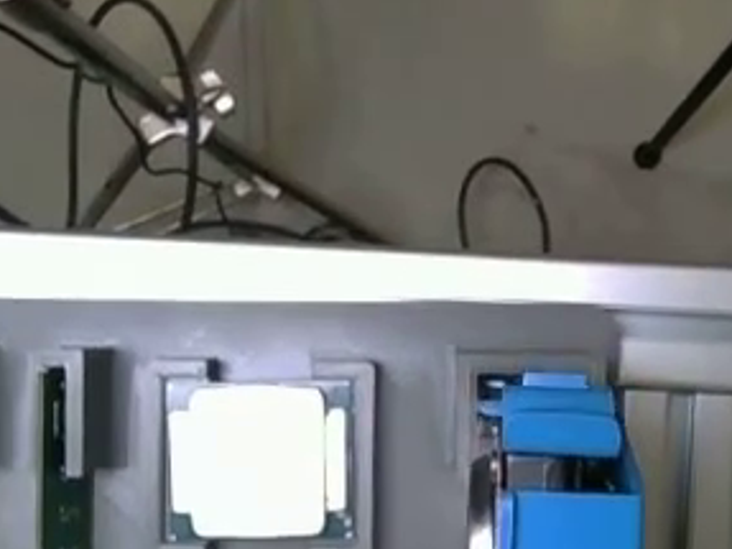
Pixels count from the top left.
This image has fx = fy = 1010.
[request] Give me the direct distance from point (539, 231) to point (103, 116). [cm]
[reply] 50 centimeters.
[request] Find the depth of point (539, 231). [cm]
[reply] 111 centimeters.
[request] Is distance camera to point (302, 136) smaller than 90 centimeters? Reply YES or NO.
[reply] NO.
